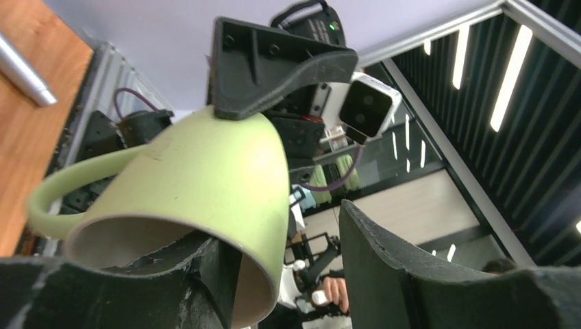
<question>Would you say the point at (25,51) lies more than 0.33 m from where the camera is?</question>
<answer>yes</answer>
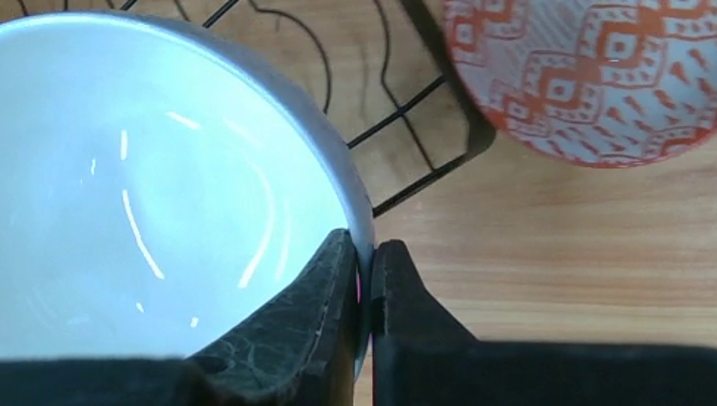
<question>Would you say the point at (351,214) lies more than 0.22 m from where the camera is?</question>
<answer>no</answer>
